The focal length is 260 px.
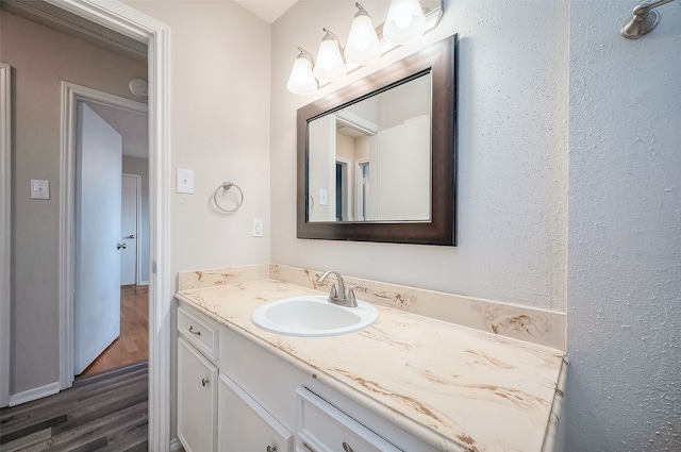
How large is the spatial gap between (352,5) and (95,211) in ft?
7.64

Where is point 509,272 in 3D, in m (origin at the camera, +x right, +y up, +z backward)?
(0.50, -0.14, -0.77)

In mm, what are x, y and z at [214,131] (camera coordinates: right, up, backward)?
(-674, 506, -1384)

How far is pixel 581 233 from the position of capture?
62 cm

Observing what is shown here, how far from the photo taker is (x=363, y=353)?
65cm

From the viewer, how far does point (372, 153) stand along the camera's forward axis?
3.66 feet

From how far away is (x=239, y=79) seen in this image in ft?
4.88

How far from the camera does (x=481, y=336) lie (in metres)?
0.77

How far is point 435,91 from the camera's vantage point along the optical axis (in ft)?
2.94

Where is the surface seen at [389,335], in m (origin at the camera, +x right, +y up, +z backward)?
(0.15, -0.32, -0.76)

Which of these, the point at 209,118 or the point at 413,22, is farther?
the point at 209,118

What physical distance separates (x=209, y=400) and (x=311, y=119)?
4.37ft

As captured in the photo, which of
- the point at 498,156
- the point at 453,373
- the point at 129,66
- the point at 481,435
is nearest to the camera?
the point at 481,435

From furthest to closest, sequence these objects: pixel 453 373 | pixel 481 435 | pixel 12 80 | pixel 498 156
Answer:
1. pixel 12 80
2. pixel 498 156
3. pixel 453 373
4. pixel 481 435

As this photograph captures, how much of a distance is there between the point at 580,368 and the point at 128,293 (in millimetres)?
5371

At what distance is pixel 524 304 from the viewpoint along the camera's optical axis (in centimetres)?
74

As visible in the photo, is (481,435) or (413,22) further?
(413,22)

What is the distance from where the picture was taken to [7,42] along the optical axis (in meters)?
1.50

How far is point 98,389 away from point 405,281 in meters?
2.15

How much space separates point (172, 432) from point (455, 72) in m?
1.94

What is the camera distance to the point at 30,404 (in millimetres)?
1556

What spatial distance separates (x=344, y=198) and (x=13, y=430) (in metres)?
2.12

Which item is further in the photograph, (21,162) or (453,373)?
(21,162)
